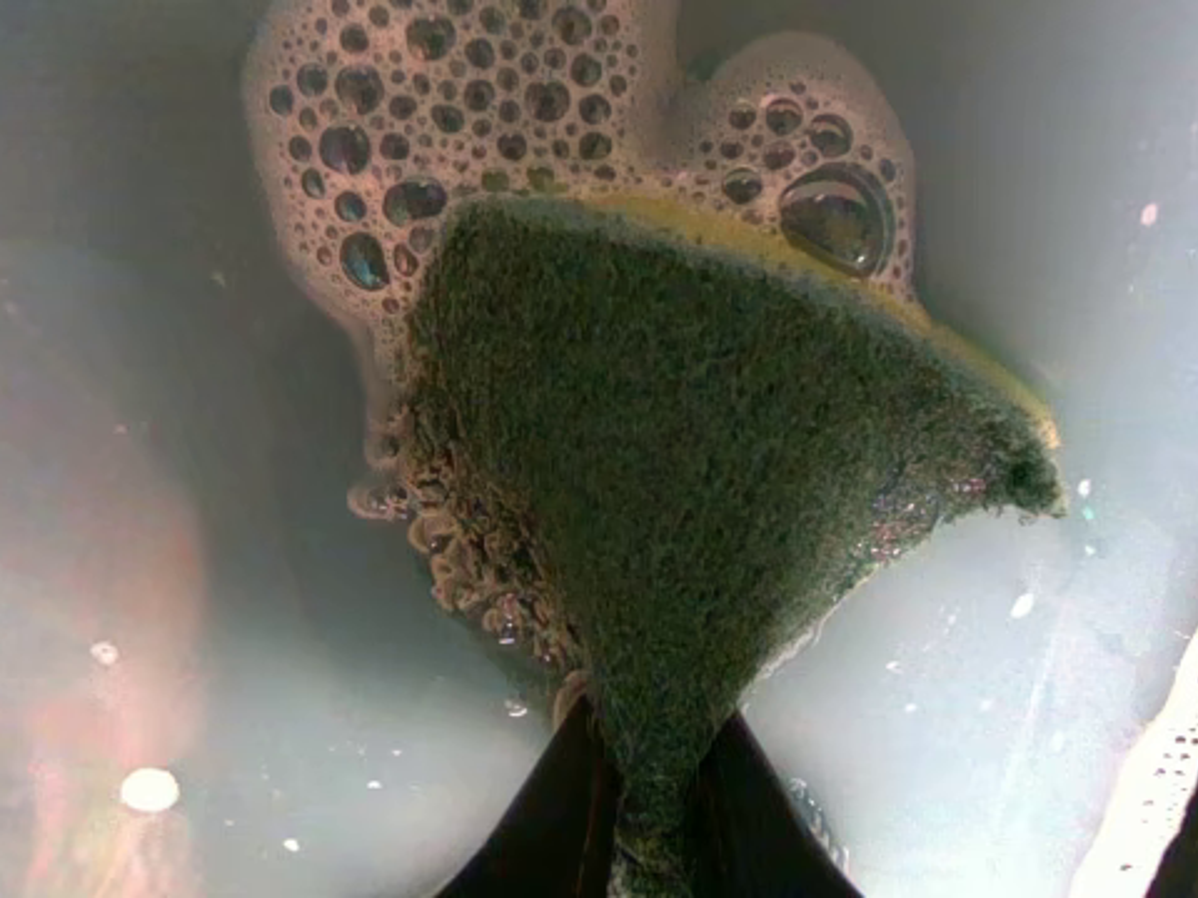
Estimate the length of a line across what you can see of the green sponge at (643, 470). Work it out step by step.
Real size ≈ 5.0 cm
Edge pixels: (434, 265), (807, 630)
Apparent size = sqrt((807 - 434)^2 + (630 - 265)^2) = 522 px
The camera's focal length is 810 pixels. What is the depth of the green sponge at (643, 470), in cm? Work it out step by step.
Distance = focal length * real size / apparent size = 810 * 5.0 / 522 = 7.8 cm
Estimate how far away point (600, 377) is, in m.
0.075
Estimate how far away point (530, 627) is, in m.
0.093
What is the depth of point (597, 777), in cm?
7.3
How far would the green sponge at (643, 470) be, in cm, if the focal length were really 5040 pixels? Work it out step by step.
Distance = focal length * real size / apparent size = 5040 * 5.0 / 522 = 48.3 cm
